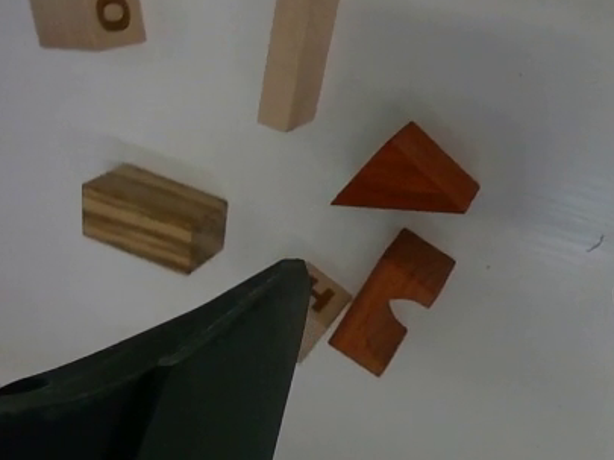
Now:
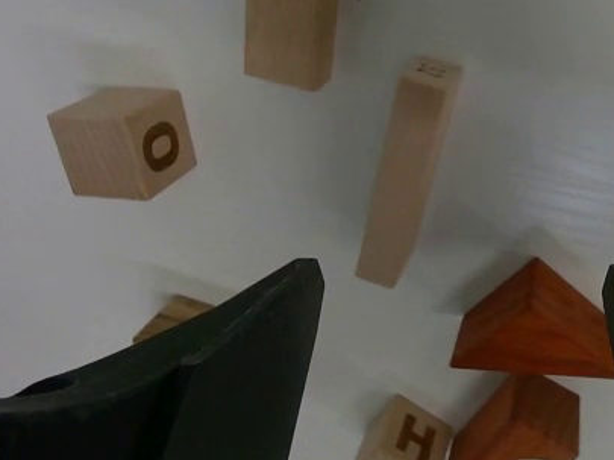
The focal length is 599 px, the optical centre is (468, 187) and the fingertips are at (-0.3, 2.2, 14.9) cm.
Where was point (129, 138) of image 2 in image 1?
out of view
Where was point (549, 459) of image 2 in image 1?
[415, 299]
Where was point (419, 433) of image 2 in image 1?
[318, 291]
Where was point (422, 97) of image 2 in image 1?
out of view
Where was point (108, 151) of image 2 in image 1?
[68, 7]
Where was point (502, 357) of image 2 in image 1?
[369, 191]
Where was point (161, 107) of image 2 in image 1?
out of view
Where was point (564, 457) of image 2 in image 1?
[427, 298]
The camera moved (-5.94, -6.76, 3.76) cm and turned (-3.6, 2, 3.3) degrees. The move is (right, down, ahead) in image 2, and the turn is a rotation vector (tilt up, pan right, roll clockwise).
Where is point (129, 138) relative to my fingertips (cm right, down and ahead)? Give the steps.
In image 1: out of view, so can't triangulate
Estimated depth ≈ 19.0 cm
Right of the camera ≈ -10.9 cm
Down from the camera ≈ -1.6 cm
Offset = (right, down, depth) - fingertips = (-10.9, -1.6, 19.0) - (-0.3, 2.2, 14.9) = (-10.6, -3.8, 4.1) cm
Between the fingers? no
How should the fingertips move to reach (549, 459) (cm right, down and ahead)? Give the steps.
In image 1: (415, 299)
Lens distortion: small
Corrected for the turn = (415, 299) rotated by (3.6, -2, -3.3) degrees = (400, 264)
Parallax in y = 264 - 459 = -195 px
Pixels from centre = 264 - 187 = 77 px
Depth = (focal length * move down - pixels from centre * move ahead) / parallax = (599 * (-6.76) - 77 * 3.76) / (-195) = (-4049.24 - 289.52) / (-195) = -4338.76 / (-195) = 22.3 cm
Right of the camera = (x - centre x) * depth / focal length = (549 - 468) * 22.3 / 599 = 3.0 cm
Down from the camera = (y - centre y) * depth / focal length = (459 - 187) * 22.3 / 599 = 10.1 cm
Offset = (right, down, depth) - fingertips = (3.0, 10.1, 22.3) - (-0.3, 2.2, 14.9) = (3.3, 7.9, 7.4) cm
Between the fingers? no
